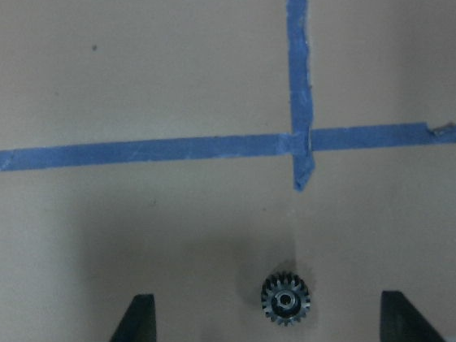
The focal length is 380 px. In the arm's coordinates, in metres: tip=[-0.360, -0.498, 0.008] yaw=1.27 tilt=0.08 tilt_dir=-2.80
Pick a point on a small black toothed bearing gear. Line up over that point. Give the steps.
Small black toothed bearing gear: pixel (285, 296)
Spot straight below the gripper: (265, 290)
Gap right in the picture ≈ 0.009 m
Gap up in the picture ≈ -0.003 m
Picture right, in the arm's axes = (cos(yaw), sin(yaw)) = (cos(1.27), sin(1.27)) = (0.296, 0.955)
Picture up, in the arm's axes = (-sin(yaw), cos(yaw)) = (-0.955, 0.296)
Move = gap right * picture right + gap up * picture up = 0.009 * (0.296, 0.955) + (-0.003) * (-0.955, 0.296) = (0.006, 0.008) m
New position = tip + move = (-0.360, -0.498) + (0.006, 0.008) = (-0.354, -0.490) m
Distance to move = sqrt(0.006^2 + 0.008^2) = 0.010 m
Lined up before moving (within 0.02 m)? 0.010 < 0.02, so yes
